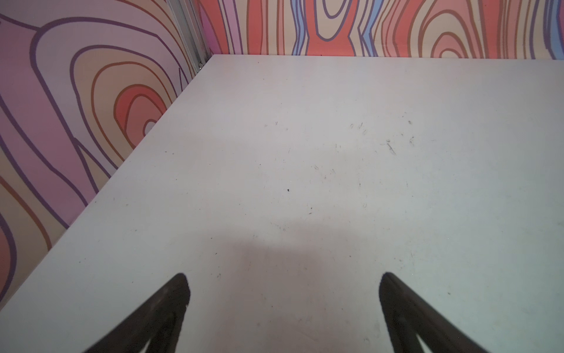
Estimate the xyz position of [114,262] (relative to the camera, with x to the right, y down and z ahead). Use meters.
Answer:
(-0.144, 0.070, 0.167)

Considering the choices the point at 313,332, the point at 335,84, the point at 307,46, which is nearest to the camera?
the point at 313,332

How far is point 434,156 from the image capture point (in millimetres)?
207

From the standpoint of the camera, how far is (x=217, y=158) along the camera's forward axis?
0.23 meters

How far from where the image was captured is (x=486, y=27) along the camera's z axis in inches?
12.49

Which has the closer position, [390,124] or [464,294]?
[464,294]

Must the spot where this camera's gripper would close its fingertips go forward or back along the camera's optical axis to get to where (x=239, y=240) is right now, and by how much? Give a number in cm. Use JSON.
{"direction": "forward", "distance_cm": 7.6}

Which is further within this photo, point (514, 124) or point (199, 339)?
point (514, 124)

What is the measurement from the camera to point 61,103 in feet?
0.74

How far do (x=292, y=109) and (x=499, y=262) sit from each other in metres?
0.24

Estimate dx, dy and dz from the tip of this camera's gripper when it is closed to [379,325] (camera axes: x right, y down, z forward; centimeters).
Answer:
(6.4, 4.3, 3.6)

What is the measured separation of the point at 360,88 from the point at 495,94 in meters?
0.17

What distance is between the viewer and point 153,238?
0.18m

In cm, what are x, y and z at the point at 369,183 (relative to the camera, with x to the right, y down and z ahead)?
(8.5, 0.9, 19.4)

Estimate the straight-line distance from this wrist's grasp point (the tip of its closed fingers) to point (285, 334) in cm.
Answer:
6.1

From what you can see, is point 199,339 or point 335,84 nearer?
point 199,339

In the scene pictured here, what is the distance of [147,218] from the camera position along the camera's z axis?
190 mm

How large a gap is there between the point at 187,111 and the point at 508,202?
0.37 m

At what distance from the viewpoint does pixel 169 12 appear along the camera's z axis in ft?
1.18

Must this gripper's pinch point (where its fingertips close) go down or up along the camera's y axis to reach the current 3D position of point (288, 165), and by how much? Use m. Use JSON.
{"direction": "up", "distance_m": 0.059}

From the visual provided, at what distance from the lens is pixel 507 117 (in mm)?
232

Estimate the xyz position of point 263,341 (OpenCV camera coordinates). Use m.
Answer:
(-0.014, 0.103, 0.129)

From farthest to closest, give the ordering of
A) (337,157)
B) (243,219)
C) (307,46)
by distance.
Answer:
(307,46), (337,157), (243,219)

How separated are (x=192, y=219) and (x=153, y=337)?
115mm

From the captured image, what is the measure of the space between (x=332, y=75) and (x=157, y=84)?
0.30 metres

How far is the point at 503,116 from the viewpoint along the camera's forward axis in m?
0.23

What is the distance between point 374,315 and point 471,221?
114mm
